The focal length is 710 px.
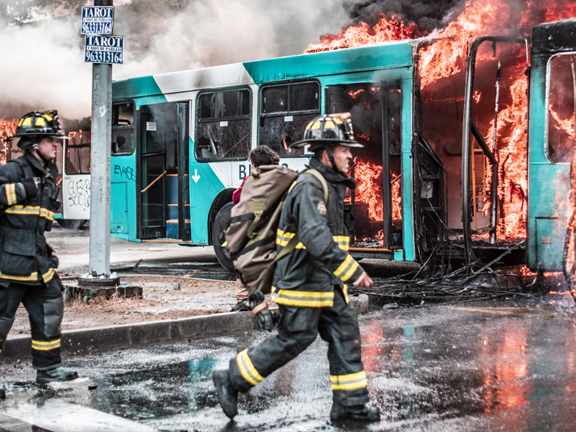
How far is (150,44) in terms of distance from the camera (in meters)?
28.1

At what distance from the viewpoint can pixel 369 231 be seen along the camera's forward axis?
10.2 m

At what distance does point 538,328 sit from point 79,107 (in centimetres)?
1304

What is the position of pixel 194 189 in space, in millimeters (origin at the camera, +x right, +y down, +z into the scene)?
(-1558, -438, 11915)

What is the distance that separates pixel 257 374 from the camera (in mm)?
3983

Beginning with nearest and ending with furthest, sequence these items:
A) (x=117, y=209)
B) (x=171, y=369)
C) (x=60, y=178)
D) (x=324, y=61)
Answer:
(x=171, y=369), (x=324, y=61), (x=117, y=209), (x=60, y=178)

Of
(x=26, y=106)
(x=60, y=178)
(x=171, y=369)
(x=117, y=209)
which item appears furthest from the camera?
(x=26, y=106)

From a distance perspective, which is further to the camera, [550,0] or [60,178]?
[60,178]

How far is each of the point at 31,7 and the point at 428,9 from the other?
66.5 feet

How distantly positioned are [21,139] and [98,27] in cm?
326

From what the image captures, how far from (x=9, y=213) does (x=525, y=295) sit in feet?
20.3

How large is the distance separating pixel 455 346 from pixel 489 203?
4.31 meters

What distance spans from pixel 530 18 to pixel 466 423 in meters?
7.73

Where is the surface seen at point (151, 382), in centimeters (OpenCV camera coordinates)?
(-95, 115, 496)

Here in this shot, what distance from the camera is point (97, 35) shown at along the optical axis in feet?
25.9

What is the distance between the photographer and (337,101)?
10.2 metres

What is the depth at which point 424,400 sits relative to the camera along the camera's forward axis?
14.3 ft

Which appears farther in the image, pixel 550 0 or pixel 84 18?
pixel 550 0

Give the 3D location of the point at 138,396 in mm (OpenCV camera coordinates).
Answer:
(-964, 1161, 4614)

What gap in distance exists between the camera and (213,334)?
21.7 ft

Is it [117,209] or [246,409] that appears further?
[117,209]

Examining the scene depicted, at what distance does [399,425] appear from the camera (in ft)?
12.7

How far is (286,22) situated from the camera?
25536 millimetres
